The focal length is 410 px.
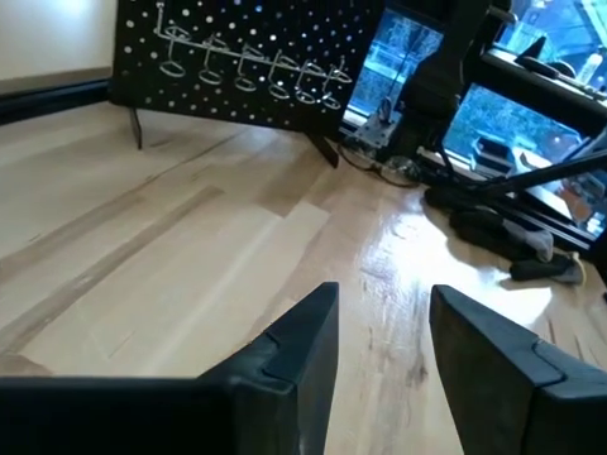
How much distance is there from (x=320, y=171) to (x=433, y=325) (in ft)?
1.57

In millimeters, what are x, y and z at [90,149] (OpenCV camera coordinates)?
(-212, -78, 427)

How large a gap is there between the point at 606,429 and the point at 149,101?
514 mm

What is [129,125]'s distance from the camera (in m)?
0.49

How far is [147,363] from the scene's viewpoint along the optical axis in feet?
0.84

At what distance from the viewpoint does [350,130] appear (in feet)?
2.32

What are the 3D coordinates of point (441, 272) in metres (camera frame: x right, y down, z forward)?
(0.158, 0.051, 0.454)

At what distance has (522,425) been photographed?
0.185 feet

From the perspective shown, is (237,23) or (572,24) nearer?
(237,23)

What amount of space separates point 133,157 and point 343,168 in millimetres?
280

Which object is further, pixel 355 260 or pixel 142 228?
pixel 355 260

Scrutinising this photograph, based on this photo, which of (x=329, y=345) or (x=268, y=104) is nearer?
(x=329, y=345)

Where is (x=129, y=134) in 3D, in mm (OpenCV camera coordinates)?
(-194, -104, 476)

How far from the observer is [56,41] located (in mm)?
636

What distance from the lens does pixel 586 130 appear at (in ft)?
2.67

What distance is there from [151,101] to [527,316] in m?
0.49

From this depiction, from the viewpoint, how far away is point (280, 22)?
471 millimetres

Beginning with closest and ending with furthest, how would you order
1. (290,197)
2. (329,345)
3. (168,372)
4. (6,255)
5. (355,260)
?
(329,345) → (168,372) → (6,255) → (355,260) → (290,197)

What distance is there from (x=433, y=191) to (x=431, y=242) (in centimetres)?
12.2

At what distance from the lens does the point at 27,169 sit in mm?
370

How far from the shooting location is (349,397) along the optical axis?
28.2 cm

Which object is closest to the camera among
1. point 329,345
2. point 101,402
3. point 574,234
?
point 101,402

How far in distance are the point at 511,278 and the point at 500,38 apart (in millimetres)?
619
